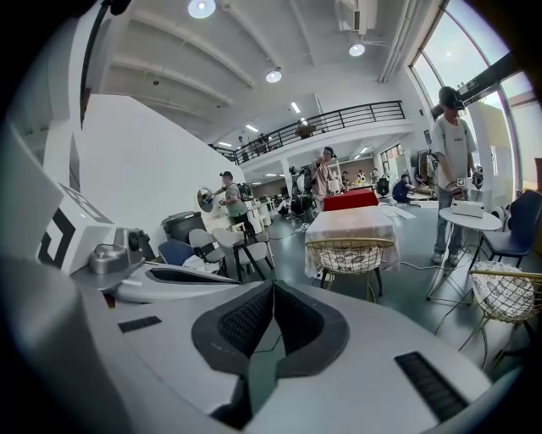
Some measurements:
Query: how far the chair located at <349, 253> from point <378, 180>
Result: 5.16 m.
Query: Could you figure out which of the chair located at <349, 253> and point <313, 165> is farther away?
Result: Point <313, 165>.
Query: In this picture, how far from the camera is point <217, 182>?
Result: 3.08 m.
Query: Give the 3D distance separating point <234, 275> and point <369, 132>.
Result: 5.64 m.
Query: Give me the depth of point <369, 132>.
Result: 3.33 m.
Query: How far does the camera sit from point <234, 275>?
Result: 1.69 m.
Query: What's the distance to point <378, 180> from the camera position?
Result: 4.11 m.
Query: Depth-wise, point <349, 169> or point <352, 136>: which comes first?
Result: Point <352, 136>.
